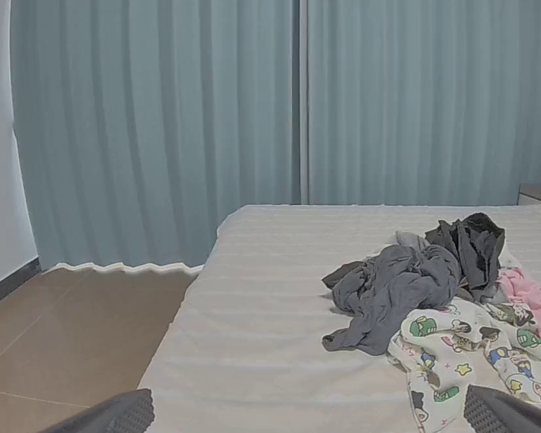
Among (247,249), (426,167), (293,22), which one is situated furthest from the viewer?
(426,167)

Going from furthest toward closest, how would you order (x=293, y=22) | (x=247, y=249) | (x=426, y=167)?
(x=426, y=167) → (x=293, y=22) → (x=247, y=249)

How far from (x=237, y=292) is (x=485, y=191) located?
5.390ft

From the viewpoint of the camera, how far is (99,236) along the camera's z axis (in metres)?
1.872

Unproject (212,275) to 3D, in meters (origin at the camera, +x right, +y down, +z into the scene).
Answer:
(-0.146, 0.147, 0.838)

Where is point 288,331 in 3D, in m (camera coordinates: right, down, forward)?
(0.030, 0.208, 0.593)

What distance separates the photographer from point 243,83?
1.588 meters

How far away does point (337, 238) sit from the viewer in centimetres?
105.3

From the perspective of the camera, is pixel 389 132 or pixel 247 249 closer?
pixel 247 249

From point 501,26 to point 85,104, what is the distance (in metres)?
2.267

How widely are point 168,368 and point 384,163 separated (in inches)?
58.32

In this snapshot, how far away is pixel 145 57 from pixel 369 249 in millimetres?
1422

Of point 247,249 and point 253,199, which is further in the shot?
point 253,199

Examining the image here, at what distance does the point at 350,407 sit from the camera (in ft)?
1.326

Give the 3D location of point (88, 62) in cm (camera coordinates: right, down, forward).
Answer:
(-95.8, -79.6, 157.8)

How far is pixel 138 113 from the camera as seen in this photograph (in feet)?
5.440

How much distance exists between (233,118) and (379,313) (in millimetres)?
1342

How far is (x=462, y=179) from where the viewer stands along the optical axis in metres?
1.683

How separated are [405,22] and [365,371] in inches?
64.99

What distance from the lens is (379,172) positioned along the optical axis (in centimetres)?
168.6

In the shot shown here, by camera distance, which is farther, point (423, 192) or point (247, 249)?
point (423, 192)

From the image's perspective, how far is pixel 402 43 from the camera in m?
1.497

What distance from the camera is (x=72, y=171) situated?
5.735ft
